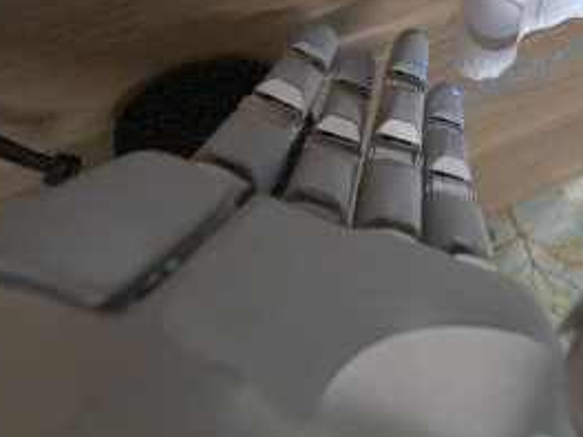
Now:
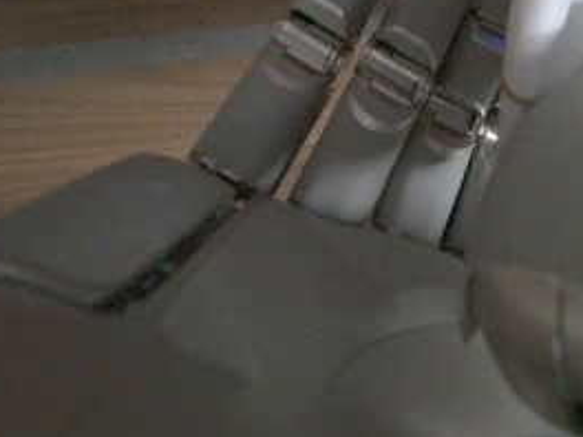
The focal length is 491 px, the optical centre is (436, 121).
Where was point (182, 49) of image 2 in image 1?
[541, 66]
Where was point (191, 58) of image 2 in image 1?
[544, 70]
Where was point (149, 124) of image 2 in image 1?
[492, 125]
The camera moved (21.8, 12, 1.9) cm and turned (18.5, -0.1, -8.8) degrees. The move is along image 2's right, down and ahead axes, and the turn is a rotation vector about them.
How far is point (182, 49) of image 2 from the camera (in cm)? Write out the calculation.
Match in image 1: (541, 66)
Lens distortion: small, but non-square pixels can throw off triangulation
Depth by eye: about 29.4 cm
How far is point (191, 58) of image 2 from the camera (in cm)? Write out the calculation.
Match in image 1: (544, 70)
Lens distortion: small
With the camera's turn undone = (544, 70) rotated by (-18.5, 0.1, 8.8) degrees = (542, 248)
Parallax in x = 542 - 191 = 351 px
Pixels from centre = 542 - 436 = 106 px
Depth = (focal length * move right - pixels from centre * move ahead) / parallax = (491 * 21.8 - 106 * 1.9) / 351 = (10703.8 - 201.4) / 351 = 10502.4 / 351 = 29.9 cm
